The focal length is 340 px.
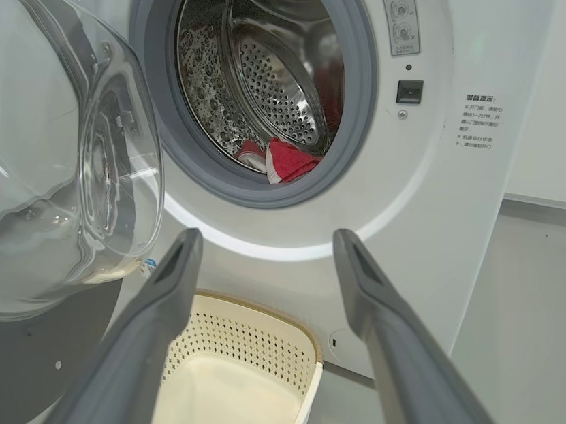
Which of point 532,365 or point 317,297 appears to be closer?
point 317,297

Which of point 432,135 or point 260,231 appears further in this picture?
point 260,231

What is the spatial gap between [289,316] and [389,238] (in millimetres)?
195

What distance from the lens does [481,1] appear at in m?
0.24

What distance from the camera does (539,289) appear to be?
0.70 m

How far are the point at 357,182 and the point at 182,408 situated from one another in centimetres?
42.9

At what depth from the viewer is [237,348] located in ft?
1.82

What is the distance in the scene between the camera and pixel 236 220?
48.1 cm

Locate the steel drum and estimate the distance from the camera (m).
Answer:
(267, 79), 0.719 m

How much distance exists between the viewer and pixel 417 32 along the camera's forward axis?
277mm

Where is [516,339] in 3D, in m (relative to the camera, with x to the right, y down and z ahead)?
(0.399, 0.219, 0.606)

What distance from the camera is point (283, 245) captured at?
46.5 cm

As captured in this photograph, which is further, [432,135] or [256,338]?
[256,338]

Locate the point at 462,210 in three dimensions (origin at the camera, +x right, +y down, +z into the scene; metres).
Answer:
(0.164, -0.001, 0.325)

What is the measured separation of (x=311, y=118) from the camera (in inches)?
27.95

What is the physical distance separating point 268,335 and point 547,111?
72.5cm

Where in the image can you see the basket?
(240, 372)

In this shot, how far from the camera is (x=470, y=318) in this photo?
644 mm

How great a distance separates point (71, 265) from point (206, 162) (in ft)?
0.88
